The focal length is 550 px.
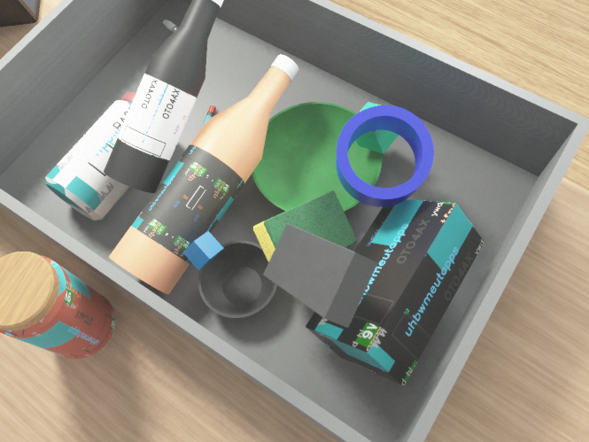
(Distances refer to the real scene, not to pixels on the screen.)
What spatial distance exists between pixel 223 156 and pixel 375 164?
18.6cm

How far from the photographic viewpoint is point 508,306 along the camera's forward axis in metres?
0.610

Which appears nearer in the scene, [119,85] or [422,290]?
[422,290]

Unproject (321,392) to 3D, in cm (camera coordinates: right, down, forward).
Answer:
(2.8, 18.2, 58.3)

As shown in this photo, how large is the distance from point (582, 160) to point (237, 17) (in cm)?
117.1

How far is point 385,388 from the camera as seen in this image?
580 mm

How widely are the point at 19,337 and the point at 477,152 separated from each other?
548mm

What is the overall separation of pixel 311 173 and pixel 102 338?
0.308 meters

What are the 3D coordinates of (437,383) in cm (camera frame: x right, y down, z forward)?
(12.4, 14.0, 47.3)

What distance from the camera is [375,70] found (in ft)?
2.238

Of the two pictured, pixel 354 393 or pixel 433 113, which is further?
pixel 433 113

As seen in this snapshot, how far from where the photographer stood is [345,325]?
17.17 inches

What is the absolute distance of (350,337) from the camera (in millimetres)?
512

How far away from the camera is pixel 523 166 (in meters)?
0.666

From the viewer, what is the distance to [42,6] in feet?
2.718

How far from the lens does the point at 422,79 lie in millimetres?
644
